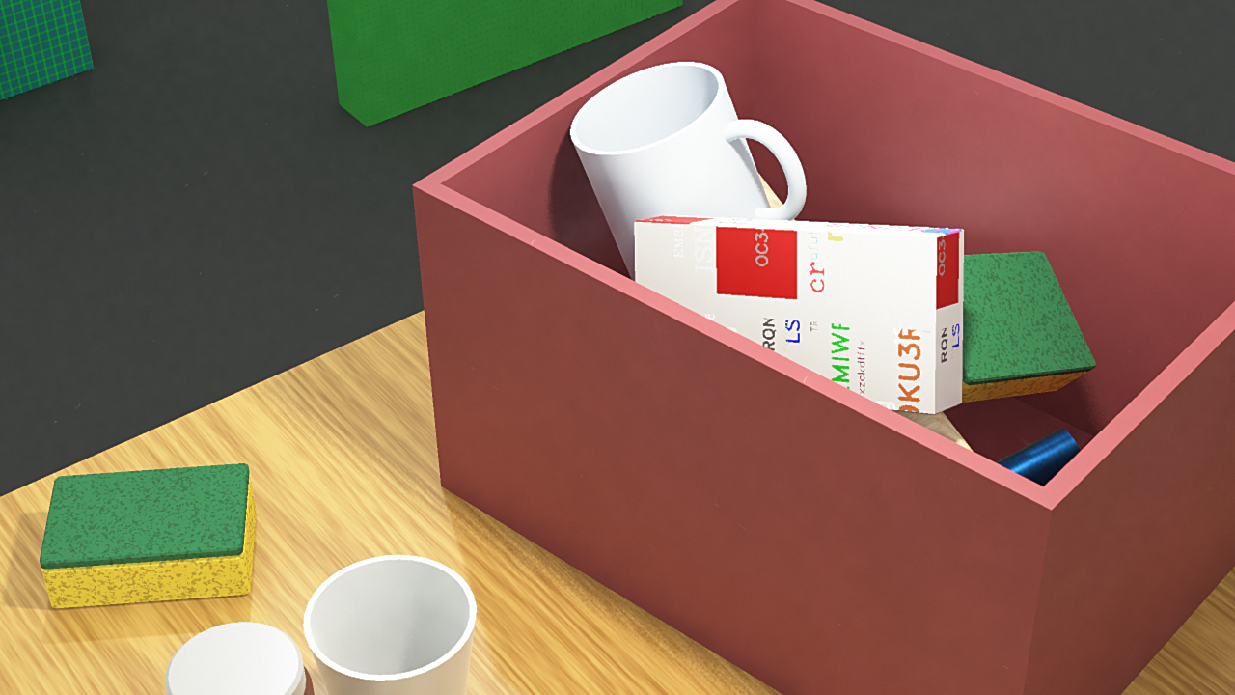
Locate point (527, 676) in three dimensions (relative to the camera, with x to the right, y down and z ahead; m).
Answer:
(-0.049, 0.180, 1.131)

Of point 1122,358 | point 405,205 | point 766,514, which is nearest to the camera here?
point 766,514

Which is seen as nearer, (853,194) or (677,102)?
(677,102)

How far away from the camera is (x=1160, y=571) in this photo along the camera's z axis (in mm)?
1076

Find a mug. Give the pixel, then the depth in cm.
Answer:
(681, 161), 112.2 cm

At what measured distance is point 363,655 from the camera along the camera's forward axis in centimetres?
110.2

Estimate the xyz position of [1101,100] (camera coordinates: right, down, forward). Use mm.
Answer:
(727, -371, 3100)

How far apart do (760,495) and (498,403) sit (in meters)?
0.19

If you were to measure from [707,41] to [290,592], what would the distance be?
16.33 inches

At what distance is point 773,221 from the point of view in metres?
1.09

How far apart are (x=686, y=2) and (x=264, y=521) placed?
7.384ft

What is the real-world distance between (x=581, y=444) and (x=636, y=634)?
114 millimetres

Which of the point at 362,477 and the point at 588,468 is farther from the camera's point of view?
the point at 362,477

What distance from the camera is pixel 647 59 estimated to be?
1219 millimetres

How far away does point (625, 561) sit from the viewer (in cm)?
115.7

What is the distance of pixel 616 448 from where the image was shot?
1.11m

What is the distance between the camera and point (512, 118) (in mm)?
3091

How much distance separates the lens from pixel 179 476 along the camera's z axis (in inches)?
47.51
